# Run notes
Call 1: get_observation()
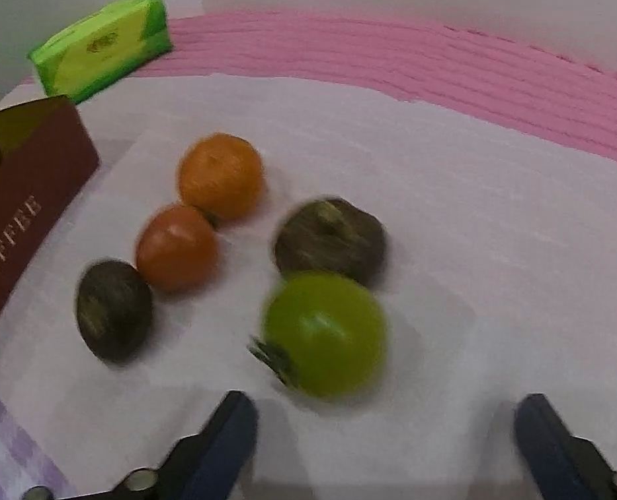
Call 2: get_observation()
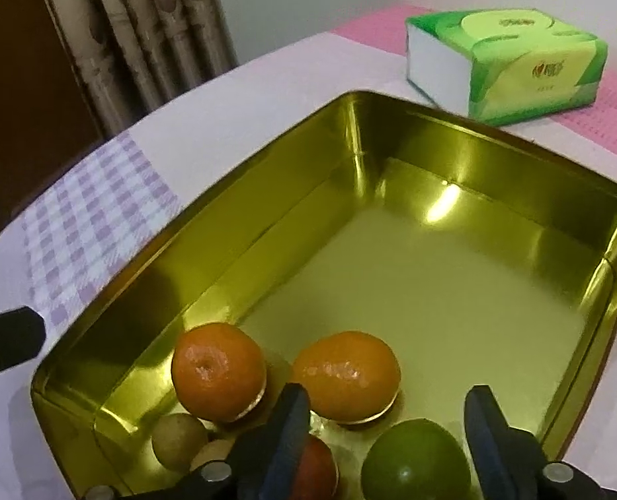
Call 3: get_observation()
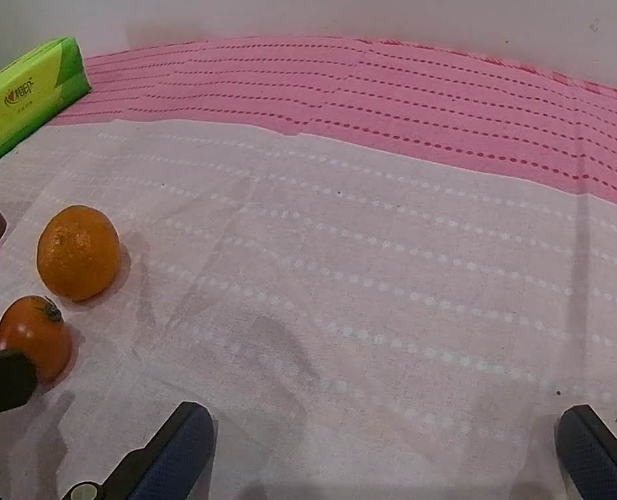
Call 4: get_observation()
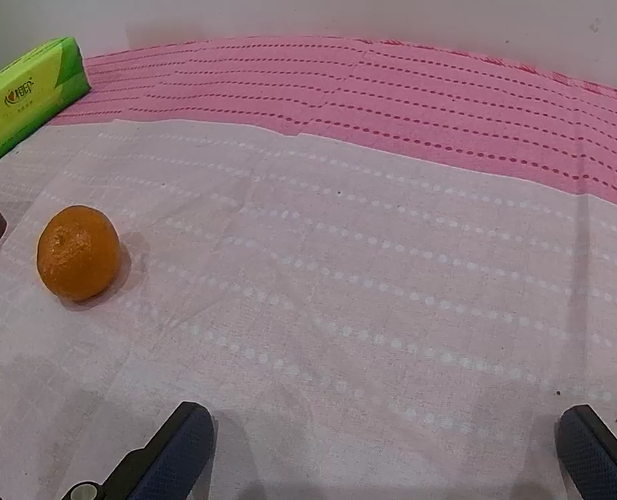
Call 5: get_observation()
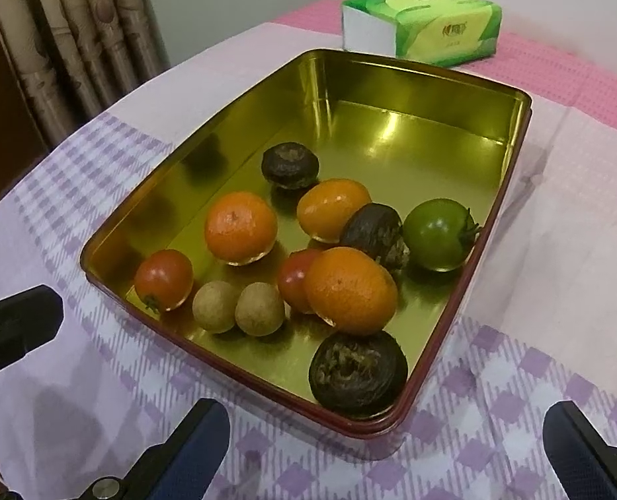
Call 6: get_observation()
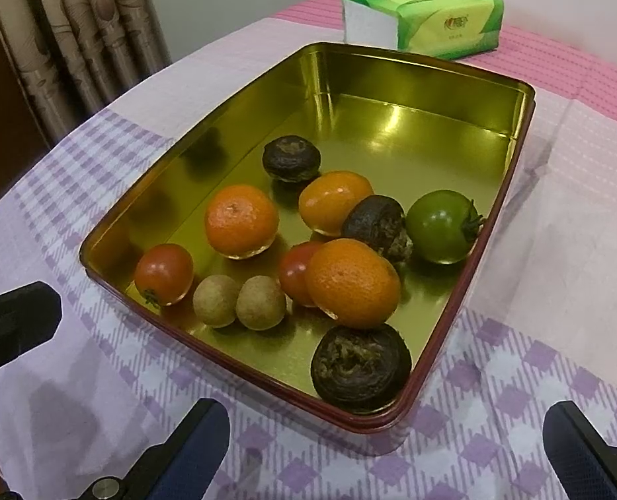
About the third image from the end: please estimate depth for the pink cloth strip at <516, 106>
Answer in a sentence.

In camera coordinates, the pink cloth strip at <516, 106> has a depth of 8.2 inches.

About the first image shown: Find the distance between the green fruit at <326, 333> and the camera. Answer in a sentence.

The depth of the green fruit at <326, 333> is 4.0 inches.

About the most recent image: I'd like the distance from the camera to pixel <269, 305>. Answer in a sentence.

Looking through the camera, pixel <269, 305> is about 7.2 inches away.

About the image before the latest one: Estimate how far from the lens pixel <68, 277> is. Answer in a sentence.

The z-distance from the camera to pixel <68, 277> is 9.9 inches.

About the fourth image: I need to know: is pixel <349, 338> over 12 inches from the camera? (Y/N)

N

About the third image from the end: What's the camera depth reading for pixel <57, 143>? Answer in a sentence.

From the lens, pixel <57, 143> is about 10.7 inches away.

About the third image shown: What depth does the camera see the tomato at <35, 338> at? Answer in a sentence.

The camera depth at the tomato at <35, 338> is 4.7 inches.

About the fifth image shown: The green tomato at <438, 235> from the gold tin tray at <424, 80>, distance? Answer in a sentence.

The green tomato at <438, 235> and the gold tin tray at <424, 80> are 5.6 inches apart.

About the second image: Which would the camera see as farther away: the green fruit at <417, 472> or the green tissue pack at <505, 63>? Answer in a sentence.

Comparing how far the green fruit at <417, 472> and the green tissue pack at <505, 63> are from the camera, the farther is the green tissue pack.

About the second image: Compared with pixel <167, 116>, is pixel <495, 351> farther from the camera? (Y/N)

N

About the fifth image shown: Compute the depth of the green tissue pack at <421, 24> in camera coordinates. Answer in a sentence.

The distance between the lens and the green tissue pack at <421, 24> is 12.1 inches.

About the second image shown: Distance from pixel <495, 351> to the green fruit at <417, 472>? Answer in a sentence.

distance from the green fruit at <417, 472> to pixel <495, 351> is roughly 2.9 inches

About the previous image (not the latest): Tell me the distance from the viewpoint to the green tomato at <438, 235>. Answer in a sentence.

The distance between the lens and the green tomato at <438, 235> is 7.3 inches.

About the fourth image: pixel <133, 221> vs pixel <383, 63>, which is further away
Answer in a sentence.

Out of pixel <133, 221> and pixel <383, 63>, the one further from the camera is pixel <383, 63>.

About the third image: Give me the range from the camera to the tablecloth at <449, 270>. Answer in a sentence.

The camera sees the tablecloth at <449, 270> at a depth of 5.4 inches.

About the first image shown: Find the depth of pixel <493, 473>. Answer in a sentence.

Along the camera's viewing axis, pixel <493, 473> is 3.8 inches out.

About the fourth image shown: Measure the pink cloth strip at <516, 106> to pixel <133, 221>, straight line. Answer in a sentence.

The distance of the pink cloth strip at <516, 106> from pixel <133, 221> is about 8.6 inches.

